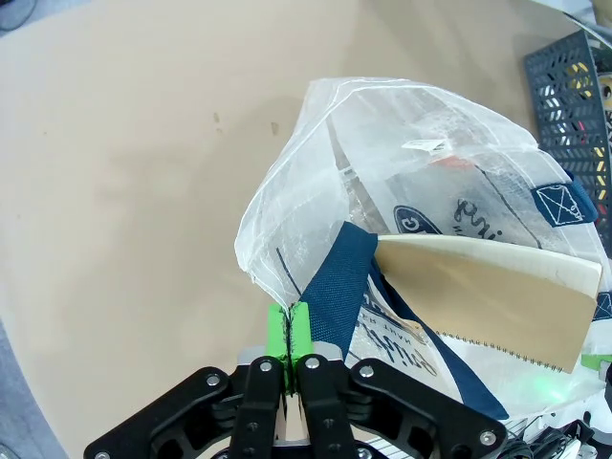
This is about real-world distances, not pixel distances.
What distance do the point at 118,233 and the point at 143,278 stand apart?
5.3 centimetres

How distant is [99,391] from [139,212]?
0.225 m

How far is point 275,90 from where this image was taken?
12.84 inches

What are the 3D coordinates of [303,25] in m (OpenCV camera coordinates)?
(-0.002, -0.220, 0.320)

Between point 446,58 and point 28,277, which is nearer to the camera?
point 28,277

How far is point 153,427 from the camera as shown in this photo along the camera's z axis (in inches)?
3.10

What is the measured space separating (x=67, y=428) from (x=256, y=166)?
0.423 metres

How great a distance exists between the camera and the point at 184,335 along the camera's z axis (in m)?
0.344

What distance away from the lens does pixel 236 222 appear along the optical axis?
338mm

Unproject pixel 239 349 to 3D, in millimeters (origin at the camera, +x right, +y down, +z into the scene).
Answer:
(-72, 124, 357)

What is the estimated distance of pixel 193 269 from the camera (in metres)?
0.337

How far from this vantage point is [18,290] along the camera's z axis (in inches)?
11.79

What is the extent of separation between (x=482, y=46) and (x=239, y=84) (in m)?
0.309

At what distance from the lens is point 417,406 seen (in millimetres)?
86

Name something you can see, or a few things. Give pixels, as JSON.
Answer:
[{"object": "navy strap handle", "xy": [337, 287]}, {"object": "tan spiral notebook", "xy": [488, 293]}]

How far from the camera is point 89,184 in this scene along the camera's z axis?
0.304m

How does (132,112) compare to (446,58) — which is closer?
(132,112)
